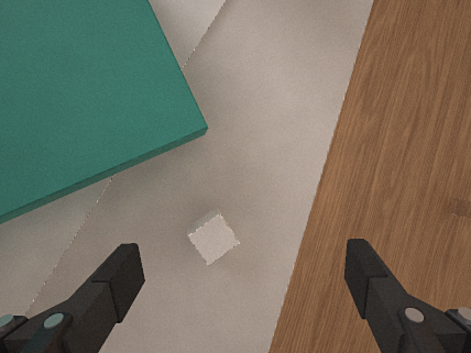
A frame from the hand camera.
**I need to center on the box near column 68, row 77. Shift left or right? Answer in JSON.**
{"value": "left"}

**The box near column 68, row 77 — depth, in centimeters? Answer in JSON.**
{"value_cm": 11.1}

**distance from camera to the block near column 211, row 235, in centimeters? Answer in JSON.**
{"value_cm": 14.8}

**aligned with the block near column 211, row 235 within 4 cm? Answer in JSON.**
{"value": true}

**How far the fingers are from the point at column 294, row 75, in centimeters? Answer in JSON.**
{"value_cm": 13.0}

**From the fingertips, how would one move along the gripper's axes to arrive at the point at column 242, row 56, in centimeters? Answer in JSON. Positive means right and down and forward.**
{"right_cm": -0.5, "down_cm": -9.2, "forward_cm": 9.1}

